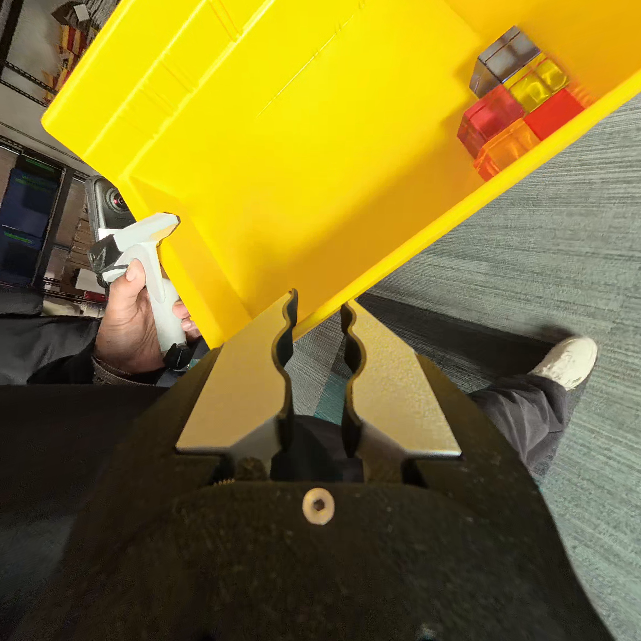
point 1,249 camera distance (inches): 93.4
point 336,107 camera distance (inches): 8.4
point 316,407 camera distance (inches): 58.0
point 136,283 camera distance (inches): 8.7
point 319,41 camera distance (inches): 8.1
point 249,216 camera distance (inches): 9.4
